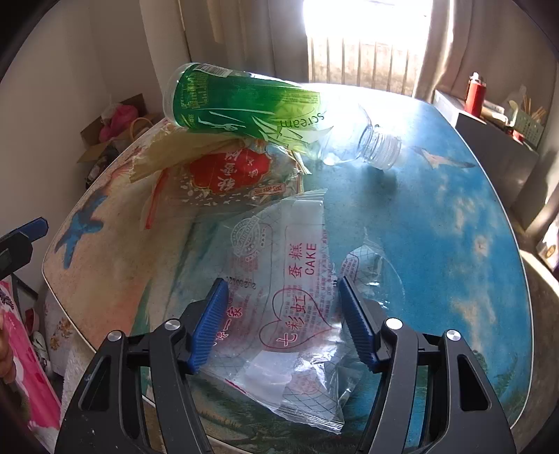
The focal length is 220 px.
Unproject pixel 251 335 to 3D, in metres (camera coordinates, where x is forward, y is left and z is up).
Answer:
(0.100, 0.017, -0.054)

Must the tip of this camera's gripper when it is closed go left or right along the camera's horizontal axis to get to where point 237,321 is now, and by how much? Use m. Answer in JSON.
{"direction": "left", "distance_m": 0.027}

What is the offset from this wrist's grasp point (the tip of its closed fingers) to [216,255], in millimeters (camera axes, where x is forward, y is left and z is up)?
(21, 52, 19)

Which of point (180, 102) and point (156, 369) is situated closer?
point (156, 369)

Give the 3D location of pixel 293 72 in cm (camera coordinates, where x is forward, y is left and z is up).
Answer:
(82.8, -3.6, 76.4)

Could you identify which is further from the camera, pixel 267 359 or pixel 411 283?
pixel 411 283

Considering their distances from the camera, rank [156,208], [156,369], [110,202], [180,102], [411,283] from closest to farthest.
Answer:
[156,369] < [411,283] < [180,102] < [156,208] < [110,202]

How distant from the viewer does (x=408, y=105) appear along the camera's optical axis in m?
0.320

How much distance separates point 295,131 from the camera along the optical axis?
0.159 m

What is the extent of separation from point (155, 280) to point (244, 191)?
0.336 ft

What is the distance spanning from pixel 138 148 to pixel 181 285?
0.312 meters

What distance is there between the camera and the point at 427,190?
0.565ft

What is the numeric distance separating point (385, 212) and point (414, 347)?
12.2 centimetres

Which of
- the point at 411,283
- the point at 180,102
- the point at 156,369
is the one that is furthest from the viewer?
the point at 180,102

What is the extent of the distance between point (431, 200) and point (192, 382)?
0.773ft

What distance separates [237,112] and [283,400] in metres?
0.195

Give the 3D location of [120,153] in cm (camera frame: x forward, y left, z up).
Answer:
(83.8, 88.7, 41.5)

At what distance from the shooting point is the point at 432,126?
26.5 cm

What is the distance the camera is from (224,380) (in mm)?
93

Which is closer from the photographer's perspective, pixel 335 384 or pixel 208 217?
pixel 335 384

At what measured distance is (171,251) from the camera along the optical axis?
155 mm

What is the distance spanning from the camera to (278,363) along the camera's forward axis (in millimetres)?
89

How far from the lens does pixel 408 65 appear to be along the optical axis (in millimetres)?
1256

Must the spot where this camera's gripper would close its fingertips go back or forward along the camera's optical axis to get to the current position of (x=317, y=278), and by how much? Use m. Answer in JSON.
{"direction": "back", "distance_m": 0.028}

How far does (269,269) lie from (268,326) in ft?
0.096

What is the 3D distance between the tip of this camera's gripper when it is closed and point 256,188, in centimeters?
8.9

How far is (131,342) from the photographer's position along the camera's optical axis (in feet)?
0.203
